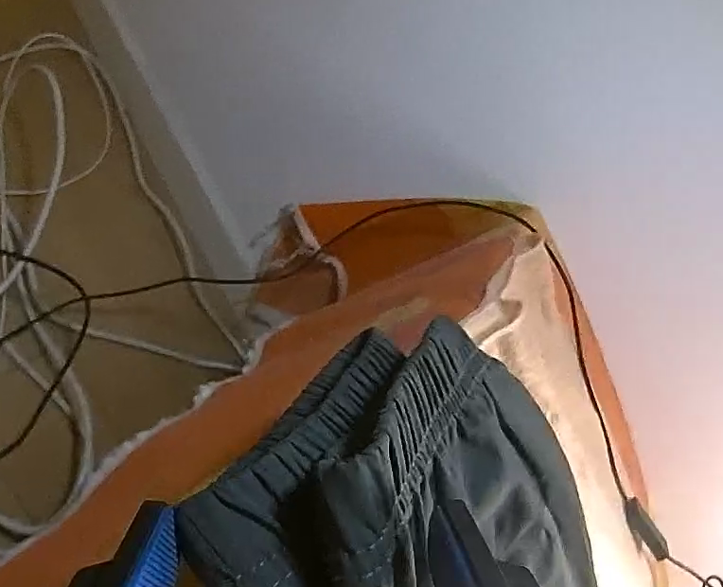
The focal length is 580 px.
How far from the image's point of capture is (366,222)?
0.520 m

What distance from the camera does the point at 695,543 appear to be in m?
0.461

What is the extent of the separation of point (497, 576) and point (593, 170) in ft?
1.250

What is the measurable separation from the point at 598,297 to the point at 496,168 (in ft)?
0.426

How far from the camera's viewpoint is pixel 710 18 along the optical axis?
32.2 cm

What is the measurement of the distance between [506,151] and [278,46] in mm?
224

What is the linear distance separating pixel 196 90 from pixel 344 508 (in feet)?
1.740

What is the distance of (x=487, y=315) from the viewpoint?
25.1 cm

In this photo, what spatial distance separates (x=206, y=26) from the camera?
0.511m

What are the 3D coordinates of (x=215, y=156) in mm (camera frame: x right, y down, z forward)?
(-147, -143, 569)

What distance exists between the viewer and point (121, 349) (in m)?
0.473

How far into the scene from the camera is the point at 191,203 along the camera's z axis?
23.30 inches

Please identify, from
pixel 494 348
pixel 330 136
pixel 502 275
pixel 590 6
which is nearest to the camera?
pixel 494 348

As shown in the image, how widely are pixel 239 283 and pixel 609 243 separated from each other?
1.188ft

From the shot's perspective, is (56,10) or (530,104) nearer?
(530,104)

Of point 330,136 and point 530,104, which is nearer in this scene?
point 530,104

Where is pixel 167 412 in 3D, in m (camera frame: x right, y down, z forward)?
(-0.173, 0.105, 0.489)

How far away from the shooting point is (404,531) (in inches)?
4.60

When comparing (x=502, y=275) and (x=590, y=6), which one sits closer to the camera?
(x=502, y=275)

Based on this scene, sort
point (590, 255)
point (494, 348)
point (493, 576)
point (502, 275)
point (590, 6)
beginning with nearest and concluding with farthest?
point (493, 576) → point (494, 348) → point (502, 275) → point (590, 6) → point (590, 255)

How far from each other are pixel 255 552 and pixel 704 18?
1.399ft

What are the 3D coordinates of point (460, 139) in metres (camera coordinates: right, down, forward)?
(0.080, -0.124, 0.451)

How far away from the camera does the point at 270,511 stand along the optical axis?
0.363 feet
